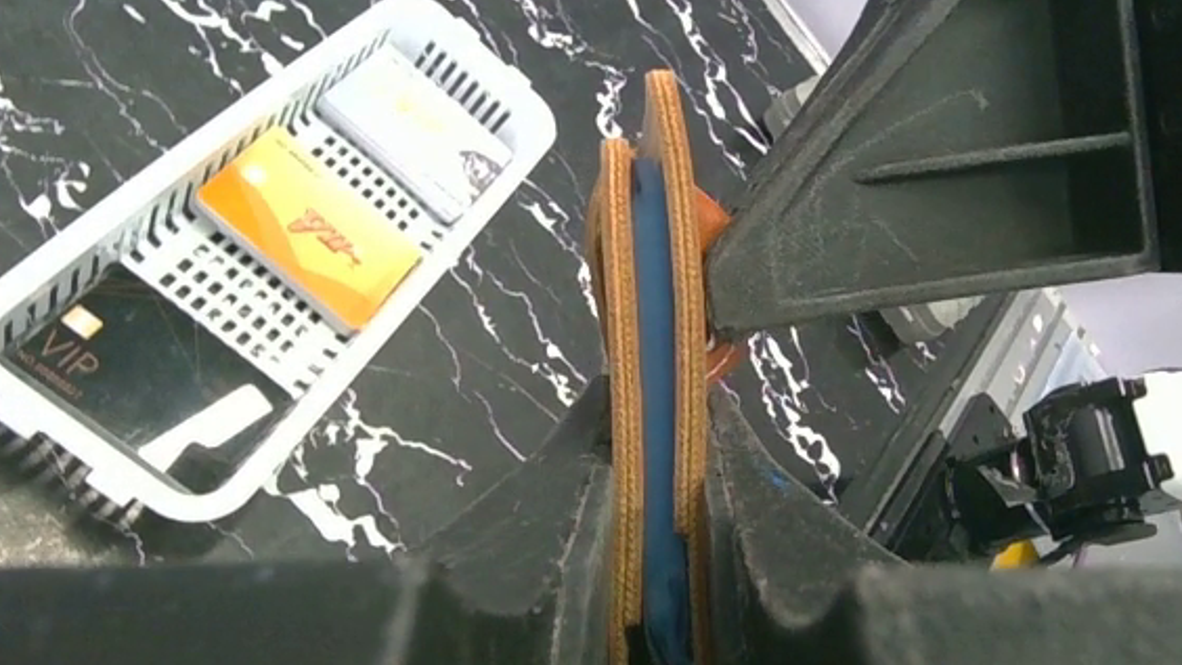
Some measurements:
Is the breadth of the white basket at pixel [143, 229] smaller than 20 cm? Yes
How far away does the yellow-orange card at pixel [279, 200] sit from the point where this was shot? Looks like 39 cm.
